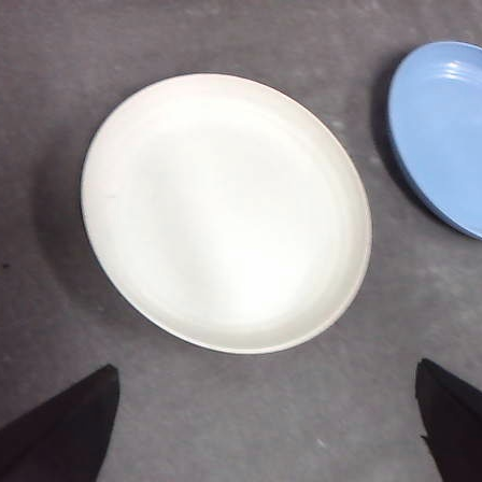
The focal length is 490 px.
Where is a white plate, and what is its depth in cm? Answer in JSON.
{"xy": [226, 209], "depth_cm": 35.2}
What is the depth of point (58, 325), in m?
0.295
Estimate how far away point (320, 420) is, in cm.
33.2
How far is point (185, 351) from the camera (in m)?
0.315
